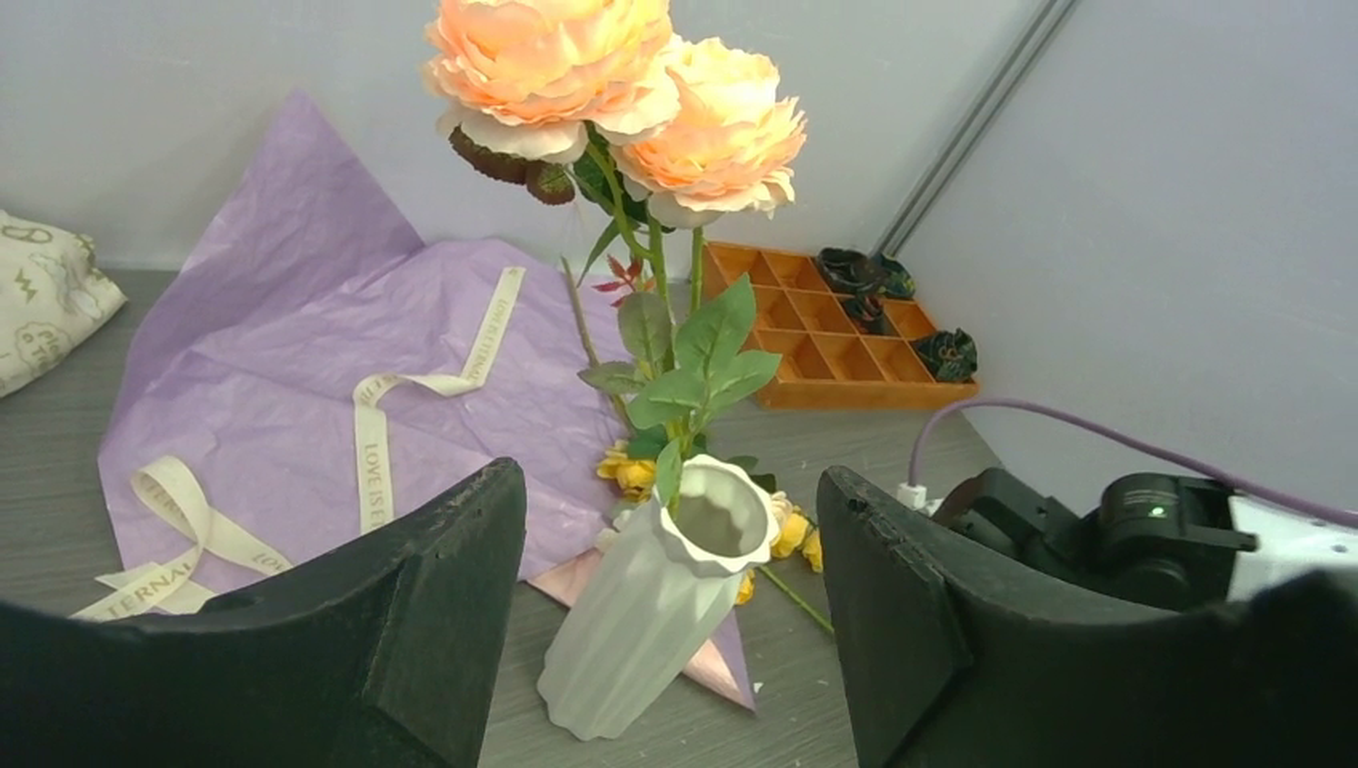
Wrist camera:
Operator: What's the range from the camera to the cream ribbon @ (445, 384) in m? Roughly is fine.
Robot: It's 0.64 m away.
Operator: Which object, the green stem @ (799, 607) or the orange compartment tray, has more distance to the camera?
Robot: The farther one is the orange compartment tray.
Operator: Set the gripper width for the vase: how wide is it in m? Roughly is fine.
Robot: Maybe 0.07 m.
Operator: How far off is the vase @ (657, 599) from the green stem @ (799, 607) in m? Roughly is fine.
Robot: About 0.31 m apart.
